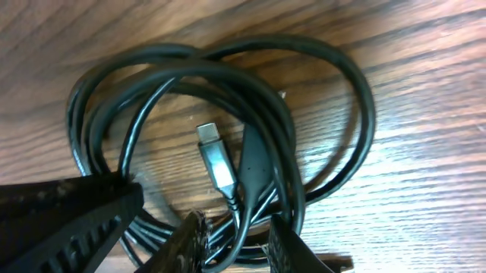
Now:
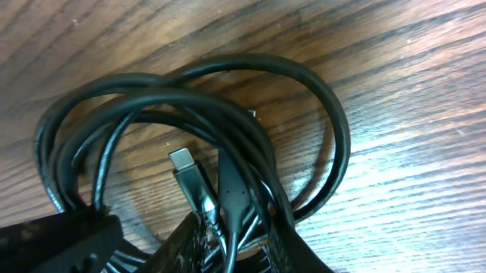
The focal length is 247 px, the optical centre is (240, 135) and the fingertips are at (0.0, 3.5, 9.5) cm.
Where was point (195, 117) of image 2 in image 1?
[228, 91]
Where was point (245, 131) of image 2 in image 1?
[272, 110]
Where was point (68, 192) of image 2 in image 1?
[96, 156]
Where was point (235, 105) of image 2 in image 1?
[266, 83]
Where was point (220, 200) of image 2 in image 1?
[239, 176]
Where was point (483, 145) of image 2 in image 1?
out of view
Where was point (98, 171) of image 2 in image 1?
[128, 138]
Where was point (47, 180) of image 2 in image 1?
[74, 143]
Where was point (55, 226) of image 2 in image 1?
[85, 186]
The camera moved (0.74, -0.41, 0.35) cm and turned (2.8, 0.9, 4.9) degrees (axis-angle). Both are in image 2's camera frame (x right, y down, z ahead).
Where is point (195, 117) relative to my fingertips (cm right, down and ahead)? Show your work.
In image 1: (228, 91)
Lens distortion: small
Corrected for the turn = (228, 91) rotated by (-2.8, -0.9, -4.9) degrees = (221, 105)
Disparity in x = 221 − 195 = 26 px
Pixels from centre = 221 − 240 = -19 px
Depth = (focal length × move right − pixels from centre × move ahead) / disparity = (247 × 0.74 − (-19) × 0.35) / 26 = (182.78 − (-6.65)) / 26 = 189.43 / 26 = 7.3 cm
Right of the camera = (x − centre x) × depth / focal length = (195 − 240) × 7.3 / 247 = -1.3 cm
Down from the camera = (y − centre y) × depth / focal length = (117 − 135) × 7.3 / 247 = -0.5 cm
From the fingertips = (right, down, depth) − fingertips = (-1.3, -0.5, 7.3) − (0.0, 3.5, 9.5) = (-1.3, -4.0, -2.2) cm
Between the fingers? no
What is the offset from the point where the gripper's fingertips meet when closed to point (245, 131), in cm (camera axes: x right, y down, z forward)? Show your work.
In image 1: (272, 110)
Lens distortion: small
Corrected for the turn = (272, 110) rotated by (-2.8, -0.9, -4.9) degrees = (266, 120)
Disparity in x = 266 − 245 = 21 px
Pixels from centre = 266 − 240 = 26 px
Depth = (focal length × move right − pixels from centre × move ahead) / disparity = (247 × 0.74 − 26 × 0.35) / 21 = (182.78 − 9.1) / 21 = 173.68 / 21 = 8.3 cm
Right of the camera = (x − centre x) × depth / focal length = (245 − 240) × 8.3 / 247 = 0.2 cm
Down from the camera = (y − centre y) × depth / focal length = (131 − 135) × 8.3 / 247 = -0.1 cm
From the fingertips = (right, down, depth) − fingertips = (0.2, -0.1, 8.3) − (0.0, 3.5, 9.5) = (0.2, -3.6, -1.2) cm
Between the fingers? no
